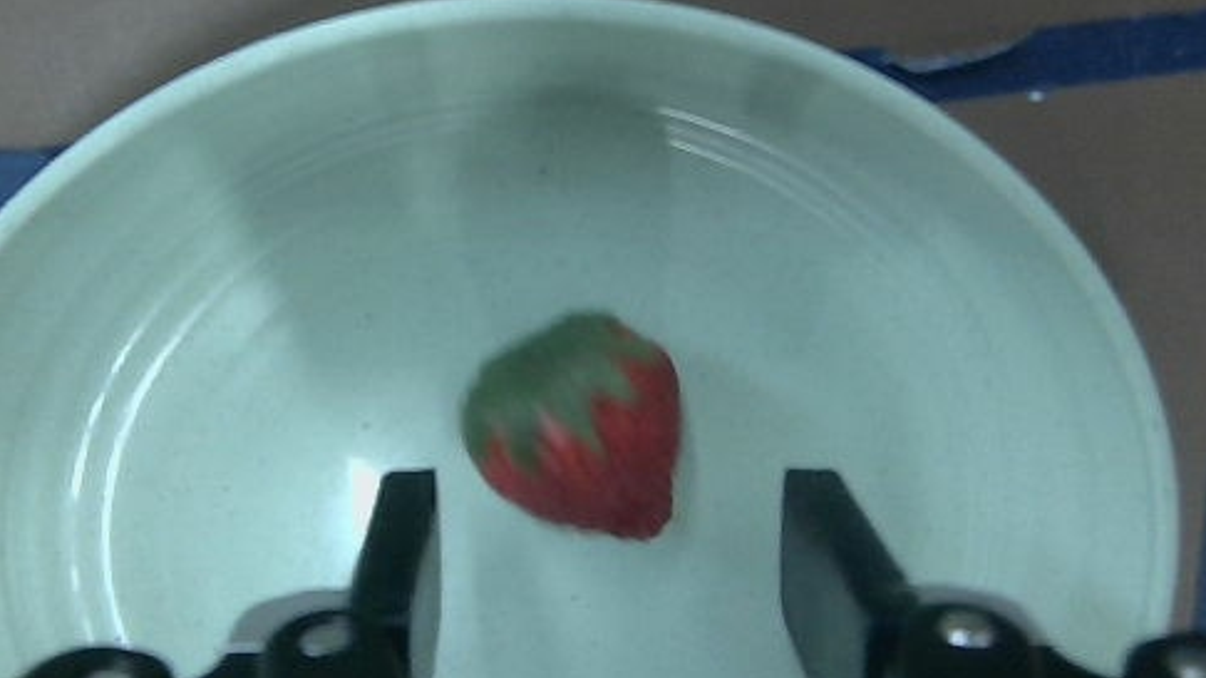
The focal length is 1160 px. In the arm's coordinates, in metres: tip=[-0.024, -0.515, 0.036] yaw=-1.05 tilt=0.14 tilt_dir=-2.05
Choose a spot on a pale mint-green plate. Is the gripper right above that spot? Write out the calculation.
Pale mint-green plate: pixel (239, 309)
Where the gripper would land: (602, 477)
Gap right in the picture ≈ -0.052 m
Gap up in the picture ≈ 0.025 m
Picture right, in the arm's axes = (cos(yaw), sin(yaw)) = (cos(-1.05), sin(-1.05)) = (0.498, -0.867)
Picture up, in the arm's axes = (-sin(yaw), cos(yaw)) = (0.867, 0.498)
Move = gap right × picture right + gap up × picture up = -0.052 × (0.498, -0.867) + 0.025 × (0.867, 0.498) = (-0.004, 0.058) m
Target = tip + move = (-0.024, -0.515) + (-0.004, 0.058) = (-0.028, -0.457) m
Length of the move = √((-0.004)² + 0.058²) = 0.058 m
Lined up (within 0.02 m)? 0.058 ≥ 0.02, so no
